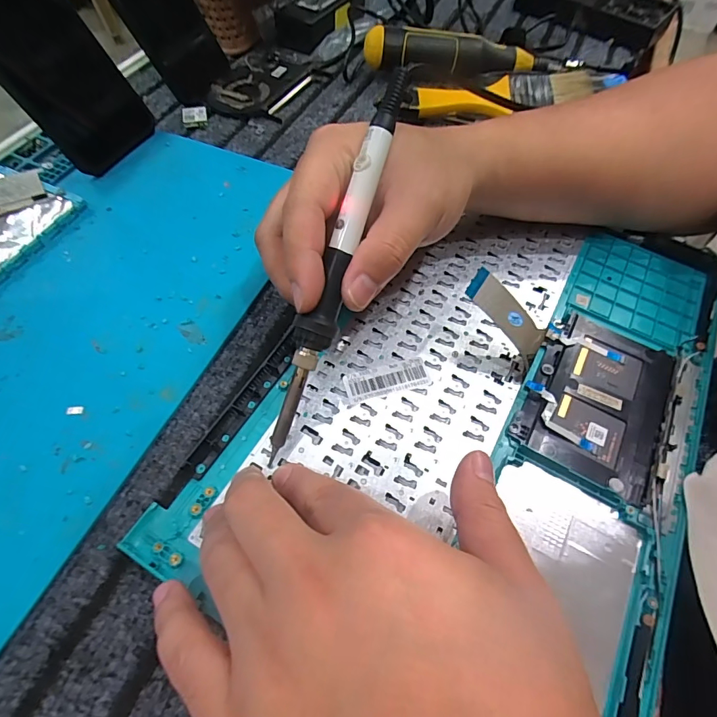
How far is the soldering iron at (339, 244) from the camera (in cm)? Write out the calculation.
Edge pixels: (392, 77), (282, 445)
Actual size parallel to the image plane ≈ 19.2 cm
Size in the image = sqrt((392 - 282)^2 + (445 - 77)^2) = 384 px
Focal length ≈ 430 px
Depth = focal length * actual size / size in the image = 430 * 19.2 / 384 = 21.5 cm
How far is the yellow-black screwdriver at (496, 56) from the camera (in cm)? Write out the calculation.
Edge pixels: (362, 49), (608, 69)
Actual size parallel to the image plane ≈ 23.3 cm
Size in the image = sqrt((608 - 362)^2 + (69 - 49)^2) = 247 px
Depth = focal length * actual size / size in the image = 430 * 23.3 / 247 = 40.6 cm
